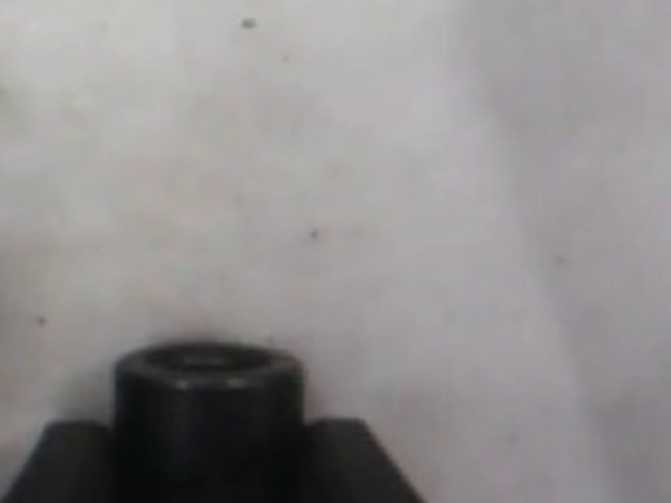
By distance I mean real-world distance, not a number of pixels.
* **direct distance point [595, 80]–point [320, 185]:** 0.030 meters
* **d(point [14, 128], point [159, 376]):** 0.026 meters
* **point [595, 80] depth estimate:** 0.126 meters
* **distance from camera to point [363, 279]:** 0.123 meters
* **point [159, 376] camera range:** 0.106 meters
